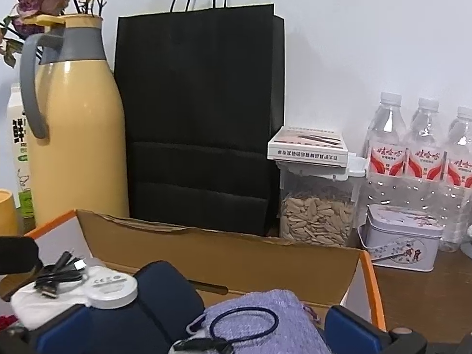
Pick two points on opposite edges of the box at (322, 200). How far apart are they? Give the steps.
True size ~ 10.4 cm
Endpoints: (280, 202), (358, 199)
Size in the image = sqrt((358 - 280)**2 + (202 - 199)**2) = 78 px
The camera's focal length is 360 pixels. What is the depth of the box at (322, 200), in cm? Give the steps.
Distance from the camera = focal length * true size / size in the image = 360 * 10.4 / 78 = 48.0 cm
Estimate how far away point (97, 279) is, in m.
0.267
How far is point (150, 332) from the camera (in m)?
0.256
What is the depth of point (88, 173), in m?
0.423
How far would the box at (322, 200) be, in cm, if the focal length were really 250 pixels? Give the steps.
Distance from the camera = focal length * true size / size in the image = 250 * 10.4 / 78 = 33.3 cm
